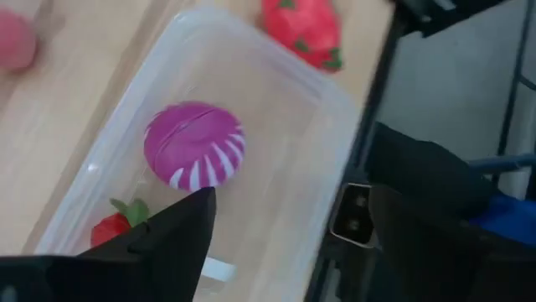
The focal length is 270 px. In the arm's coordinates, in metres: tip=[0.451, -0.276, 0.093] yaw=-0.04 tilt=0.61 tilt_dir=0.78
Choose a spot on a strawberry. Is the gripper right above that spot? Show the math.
Strawberry: pixel (113, 226)
Spot straight below the gripper: (230, 190)
Error right in the picture ≈ -0.070 m
Error up in the picture ≈ -0.018 m
Picture right, in the arm's axes = (cos(yaw), sin(yaw)) = (cos(-0.04), sin(-0.04)) = (0.999, -0.040)
Picture up, in the arm's axes = (-sin(yaw), cos(yaw)) = (0.040, 0.999)
Move = error right × picture right + error up × picture up = -0.070 × (0.999, -0.040) + (-0.018) × (0.040, 0.999) = (-0.071, -0.015) m
Goal = tip + move = (0.451, -0.276) + (-0.071, -0.015) = (0.380, -0.291) m
Distance to move = √((-0.071)² + (-0.015)²) = 0.073 m
Lined up (within 0.02 m)? 0.073 ≥ 0.02, so no
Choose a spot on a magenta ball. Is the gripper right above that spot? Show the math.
Magenta ball: pixel (194, 157)
Spot straight below the gripper: (230, 190)
Error right in the picture ≈ -0.033 m
Error up in the picture ≈ 0.019 m
Picture right, in the arm's axes = (cos(yaw), sin(yaw)) = (cos(-0.04), sin(-0.04)) = (0.999, -0.040)
Picture up, in the arm's axes = (-sin(yaw), cos(yaw)) = (0.040, 0.999)
Move = error right × picture right + error up × picture up = -0.033 × (0.999, -0.040) + 0.019 × (0.040, 0.999) = (-0.032, 0.020) m
Goal = tip + move = (0.451, -0.276) + (-0.032, 0.020) = (0.419, -0.256) m
Distance to move = √((-0.032)² + 0.020²) = 0.038 m
Lined up (within 0.02 m)? 0.038 ≥ 0.02, so no
